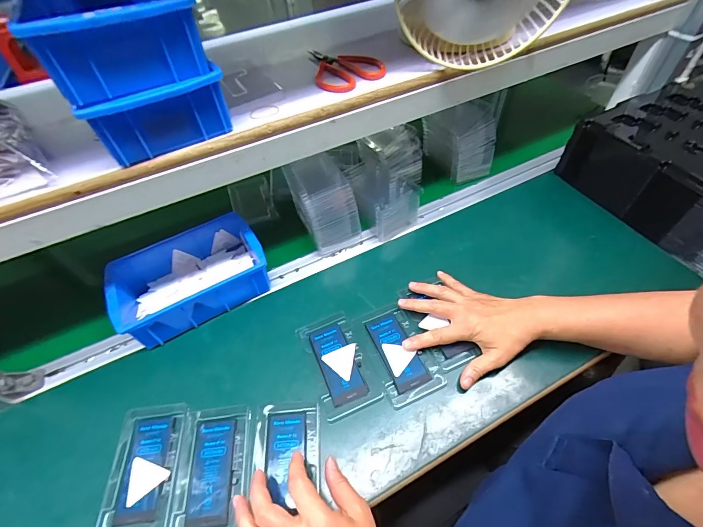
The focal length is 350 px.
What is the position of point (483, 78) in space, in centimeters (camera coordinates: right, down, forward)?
(17.9, -25.1, 47.4)

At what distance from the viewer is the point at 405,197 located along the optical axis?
549 millimetres

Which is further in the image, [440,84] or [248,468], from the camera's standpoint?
[440,84]

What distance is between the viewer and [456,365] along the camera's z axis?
43.6 centimetres

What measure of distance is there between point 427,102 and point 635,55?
19.16 inches

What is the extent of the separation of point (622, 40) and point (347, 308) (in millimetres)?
621

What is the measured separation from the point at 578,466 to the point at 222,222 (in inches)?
20.32

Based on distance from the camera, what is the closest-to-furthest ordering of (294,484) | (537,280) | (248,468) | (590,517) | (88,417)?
(590,517)
(294,484)
(248,468)
(88,417)
(537,280)

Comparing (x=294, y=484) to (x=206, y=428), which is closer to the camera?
(x=294, y=484)

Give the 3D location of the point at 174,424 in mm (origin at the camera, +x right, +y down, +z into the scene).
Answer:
(-206, 188, 409)

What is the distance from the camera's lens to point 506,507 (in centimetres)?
24.6

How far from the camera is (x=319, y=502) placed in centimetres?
31.6

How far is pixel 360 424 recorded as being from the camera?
1.327 feet

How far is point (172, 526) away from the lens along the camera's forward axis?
35.3 centimetres

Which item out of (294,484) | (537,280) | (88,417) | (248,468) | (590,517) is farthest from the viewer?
(537,280)

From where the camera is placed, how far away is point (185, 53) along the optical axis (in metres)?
0.31

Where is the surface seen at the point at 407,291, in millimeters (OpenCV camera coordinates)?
(81, 41, 505)

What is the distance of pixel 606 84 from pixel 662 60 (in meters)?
0.13

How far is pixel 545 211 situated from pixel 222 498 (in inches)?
24.53

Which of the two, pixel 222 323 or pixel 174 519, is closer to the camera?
pixel 174 519

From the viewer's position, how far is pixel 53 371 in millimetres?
466

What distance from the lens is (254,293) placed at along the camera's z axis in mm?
512

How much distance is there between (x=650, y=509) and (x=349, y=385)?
0.31 metres
